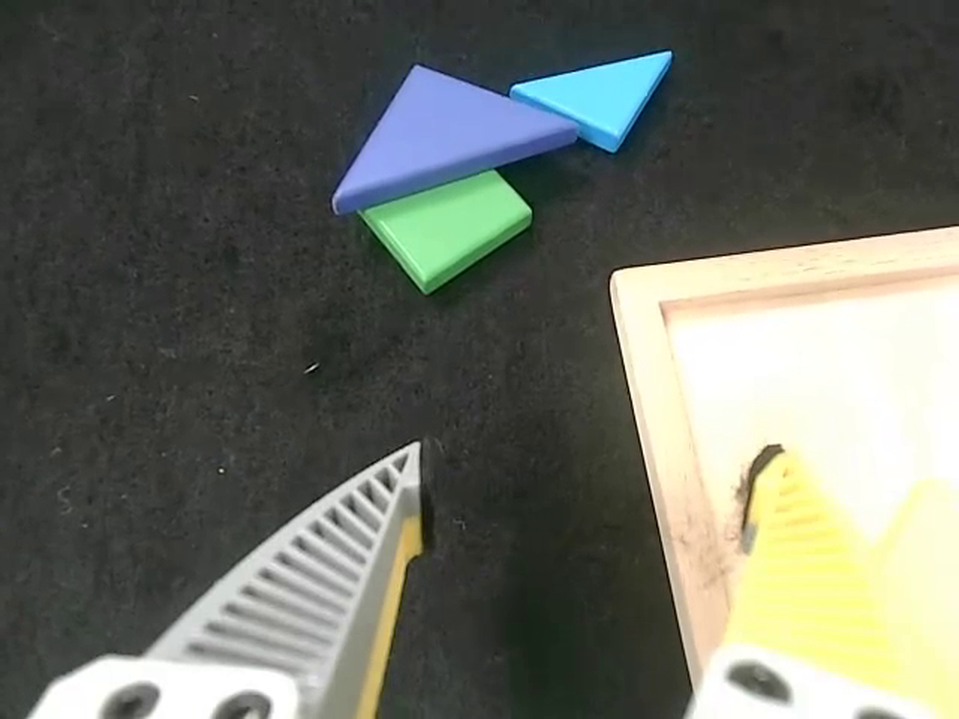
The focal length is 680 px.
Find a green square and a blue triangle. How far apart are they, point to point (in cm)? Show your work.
Green square: at (447, 225), depth ~ 17.3 cm
Blue triangle: at (600, 98), depth ~ 18.5 cm
Difference in the image plane ~ 5.5 cm
Depth difference = 18.5 - 17.3 = 1.2 cm
Distance = sqrt(difference in the image plane**2 + depth difference**2) = sqrt(5.5**2 + 1.2**2) = 5.6 cm
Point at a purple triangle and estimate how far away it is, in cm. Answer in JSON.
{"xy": [442, 135], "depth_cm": 17.2}
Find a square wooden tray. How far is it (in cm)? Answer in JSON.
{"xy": [652, 390], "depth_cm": 16.2}
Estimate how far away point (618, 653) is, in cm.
14.9
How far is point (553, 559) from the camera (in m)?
0.155
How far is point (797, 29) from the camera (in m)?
0.200
